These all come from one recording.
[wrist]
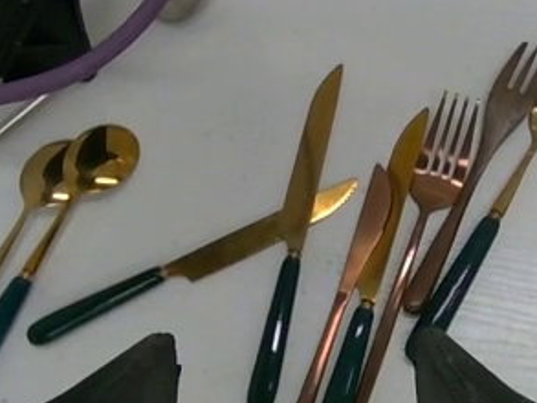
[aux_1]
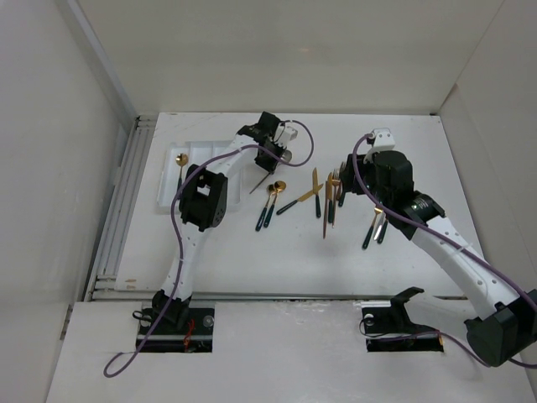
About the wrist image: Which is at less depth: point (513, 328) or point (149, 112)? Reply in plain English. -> Of the two, point (513, 328) and point (149, 112), the one nearest the camera is point (513, 328).
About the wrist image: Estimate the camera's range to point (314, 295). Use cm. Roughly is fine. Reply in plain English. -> The depth of point (314, 295) is 38 cm.
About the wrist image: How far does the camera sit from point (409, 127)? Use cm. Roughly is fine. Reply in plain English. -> The distance between the lens and point (409, 127) is 39 cm.
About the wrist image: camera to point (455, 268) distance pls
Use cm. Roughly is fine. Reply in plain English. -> The camera sees point (455, 268) at a depth of 36 cm.
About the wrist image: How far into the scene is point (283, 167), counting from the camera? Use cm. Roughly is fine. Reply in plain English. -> The distance between the lens and point (283, 167) is 40 cm.
